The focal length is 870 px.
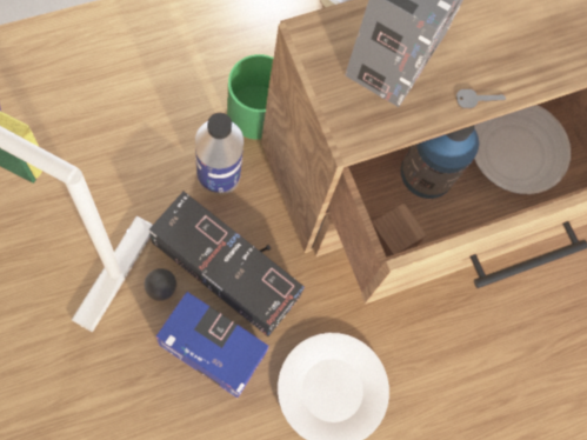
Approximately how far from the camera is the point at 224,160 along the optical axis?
3.523ft

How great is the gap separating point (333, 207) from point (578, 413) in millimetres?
447

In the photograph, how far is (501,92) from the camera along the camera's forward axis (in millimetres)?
908

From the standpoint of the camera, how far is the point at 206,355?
1.06 meters

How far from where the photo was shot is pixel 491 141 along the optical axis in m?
1.06

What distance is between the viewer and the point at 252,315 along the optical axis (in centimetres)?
110.0

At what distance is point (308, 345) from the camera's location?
3.715 feet

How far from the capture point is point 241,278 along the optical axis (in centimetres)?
109.8

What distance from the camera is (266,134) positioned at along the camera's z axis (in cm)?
117.1

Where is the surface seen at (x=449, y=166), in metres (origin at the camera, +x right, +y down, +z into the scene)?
(0.169, -0.058, 0.937)

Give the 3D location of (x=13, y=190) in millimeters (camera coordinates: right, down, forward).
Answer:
(-382, -41, 1172)

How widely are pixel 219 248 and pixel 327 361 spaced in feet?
0.67

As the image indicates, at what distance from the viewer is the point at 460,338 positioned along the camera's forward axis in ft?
3.83

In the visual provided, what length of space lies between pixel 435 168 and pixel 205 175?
1.078 feet

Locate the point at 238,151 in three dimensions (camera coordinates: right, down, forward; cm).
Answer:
(-6.9, -8.6, 107.8)
